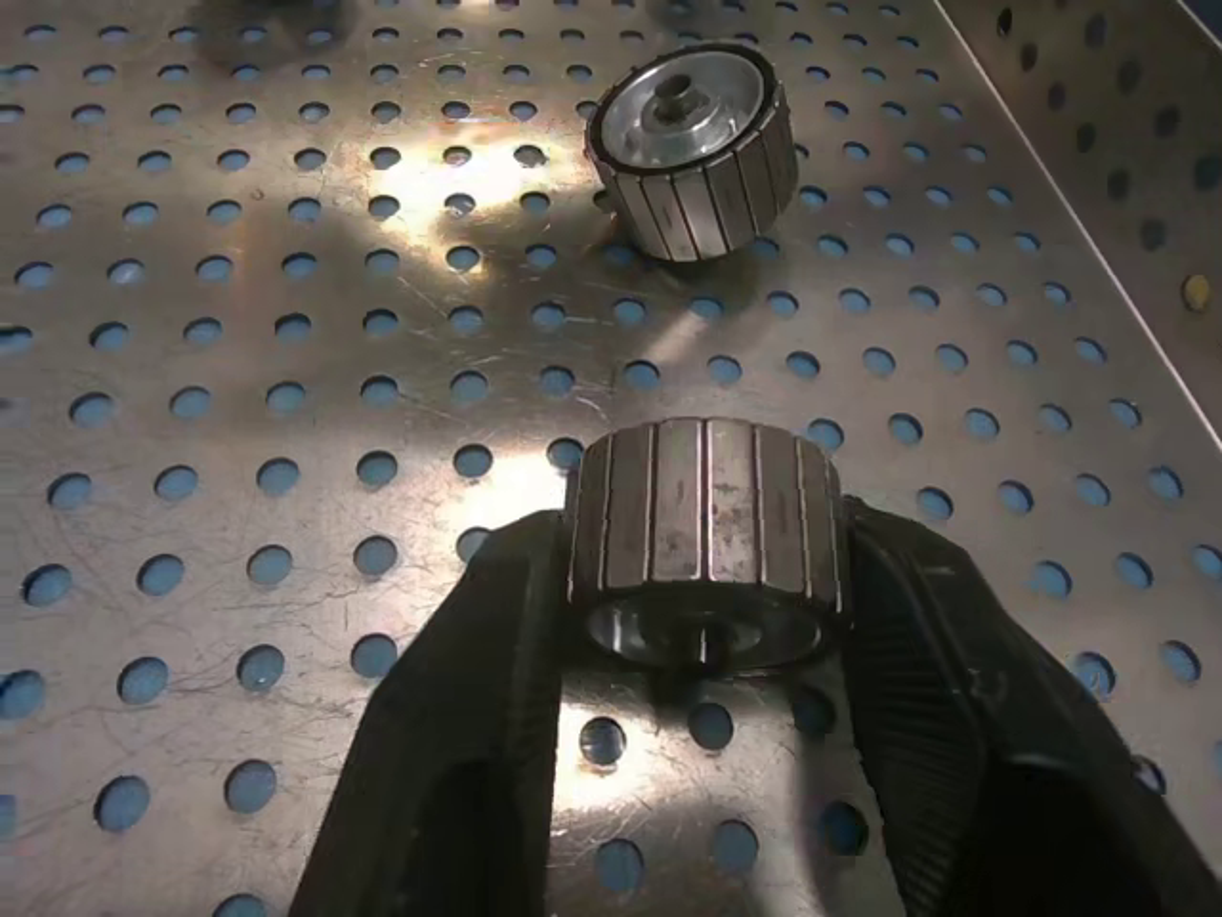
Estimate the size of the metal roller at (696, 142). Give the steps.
Physical size ≈ 4.0 cm
Endpoints: (654, 61), (747, 241)
Size in pixels = sqrt((747 - 654)^2 + (241 - 61)^2) = 203 px
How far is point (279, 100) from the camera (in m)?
0.17
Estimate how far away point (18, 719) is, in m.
0.10
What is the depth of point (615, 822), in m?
0.10
